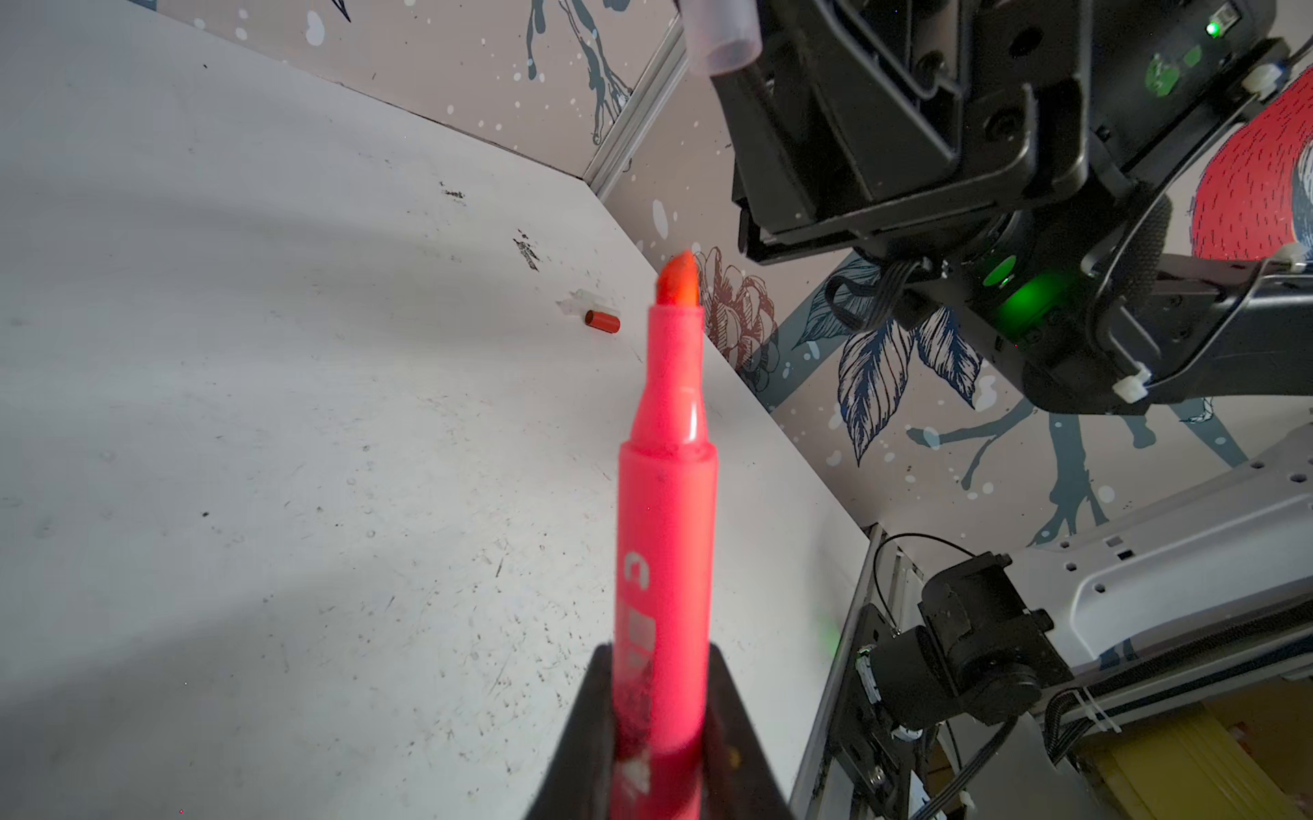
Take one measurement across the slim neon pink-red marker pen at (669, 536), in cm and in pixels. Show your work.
Actual size: about 1.4 cm
Edges: (617, 534), (712, 538)
Size in pixels = sqrt((712 - 617)^2 + (538 - 534)^2) = 95 px
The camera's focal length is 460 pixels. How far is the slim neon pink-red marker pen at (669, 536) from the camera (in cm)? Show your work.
Depth = focal length * actual size / size in pixels = 460 * 1.4 / 95 = 6.8 cm
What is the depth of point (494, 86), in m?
0.629
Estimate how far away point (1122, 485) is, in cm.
53.6
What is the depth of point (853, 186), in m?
0.138
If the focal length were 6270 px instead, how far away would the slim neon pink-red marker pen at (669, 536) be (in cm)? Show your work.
Depth = focal length * actual size / size in pixels = 6270 * 1.4 / 95 = 92.4 cm
